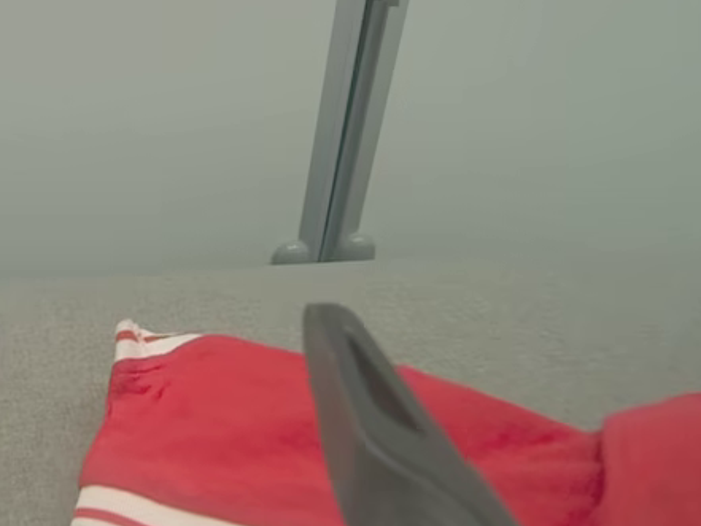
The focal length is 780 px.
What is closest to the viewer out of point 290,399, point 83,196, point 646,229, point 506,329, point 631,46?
point 290,399

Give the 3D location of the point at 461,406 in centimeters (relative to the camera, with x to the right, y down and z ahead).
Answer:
(3.8, 5.1, 29.0)

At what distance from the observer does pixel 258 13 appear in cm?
67.3

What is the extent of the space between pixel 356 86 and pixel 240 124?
0.12 meters

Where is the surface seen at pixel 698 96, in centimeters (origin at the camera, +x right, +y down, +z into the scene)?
(36.3, -17.8, 93.4)

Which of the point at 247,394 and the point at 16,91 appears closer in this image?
the point at 247,394

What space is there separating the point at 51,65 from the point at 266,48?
0.622 ft

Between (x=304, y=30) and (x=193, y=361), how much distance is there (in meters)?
0.47

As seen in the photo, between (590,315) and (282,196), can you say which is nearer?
(590,315)

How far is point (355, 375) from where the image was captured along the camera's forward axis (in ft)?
0.31

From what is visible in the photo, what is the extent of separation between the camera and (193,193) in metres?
0.72

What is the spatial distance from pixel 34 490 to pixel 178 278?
0.19 metres

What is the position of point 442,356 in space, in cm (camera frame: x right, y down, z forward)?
(4.2, 4.5, 39.0)

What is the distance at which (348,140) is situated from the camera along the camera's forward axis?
787 mm

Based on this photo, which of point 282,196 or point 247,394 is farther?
point 282,196

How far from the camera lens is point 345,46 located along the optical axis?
2.401 ft

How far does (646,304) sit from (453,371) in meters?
0.17

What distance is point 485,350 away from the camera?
40.4cm

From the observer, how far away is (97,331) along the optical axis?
36.7 centimetres

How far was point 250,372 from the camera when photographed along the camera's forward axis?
29.7 centimetres

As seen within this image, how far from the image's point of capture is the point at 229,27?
2.187ft

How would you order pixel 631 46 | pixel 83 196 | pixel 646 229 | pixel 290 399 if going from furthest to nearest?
1. pixel 646 229
2. pixel 631 46
3. pixel 83 196
4. pixel 290 399

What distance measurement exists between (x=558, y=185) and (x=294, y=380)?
0.68m
